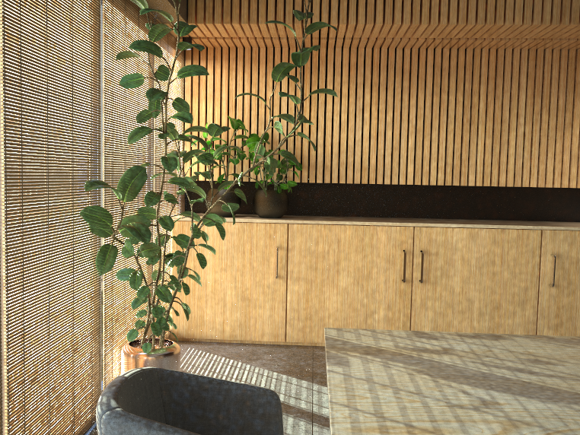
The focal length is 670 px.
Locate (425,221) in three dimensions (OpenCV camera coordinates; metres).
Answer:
(1.37, 0.04, 6.92)

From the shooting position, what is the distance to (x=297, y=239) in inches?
265

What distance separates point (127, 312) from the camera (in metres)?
5.21

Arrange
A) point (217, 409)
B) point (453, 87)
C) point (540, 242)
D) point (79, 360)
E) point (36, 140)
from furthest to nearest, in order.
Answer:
1. point (453, 87)
2. point (540, 242)
3. point (79, 360)
4. point (36, 140)
5. point (217, 409)

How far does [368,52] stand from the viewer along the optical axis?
7.18 meters

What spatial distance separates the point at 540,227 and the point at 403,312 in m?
1.54

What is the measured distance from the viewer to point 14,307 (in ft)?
10.5

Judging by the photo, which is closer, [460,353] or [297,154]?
[460,353]

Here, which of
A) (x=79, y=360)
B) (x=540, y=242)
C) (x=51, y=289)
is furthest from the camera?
(x=540, y=242)

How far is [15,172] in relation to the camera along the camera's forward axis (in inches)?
125

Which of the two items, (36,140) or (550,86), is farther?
(550,86)

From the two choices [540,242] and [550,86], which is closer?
[540,242]

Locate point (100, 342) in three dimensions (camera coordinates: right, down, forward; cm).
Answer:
(-129, 85, 453)

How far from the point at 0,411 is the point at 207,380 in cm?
109

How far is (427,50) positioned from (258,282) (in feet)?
9.87

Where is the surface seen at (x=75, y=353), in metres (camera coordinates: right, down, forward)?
(-1.31, 0.83, 4.06)

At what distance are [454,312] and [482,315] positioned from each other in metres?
0.27

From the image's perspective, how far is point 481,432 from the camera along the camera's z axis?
2.10 metres

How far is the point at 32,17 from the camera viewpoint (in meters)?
3.35

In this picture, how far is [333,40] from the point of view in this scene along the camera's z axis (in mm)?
6789

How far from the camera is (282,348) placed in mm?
6663

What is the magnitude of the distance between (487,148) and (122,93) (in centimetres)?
401

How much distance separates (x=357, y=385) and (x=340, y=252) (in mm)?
4186
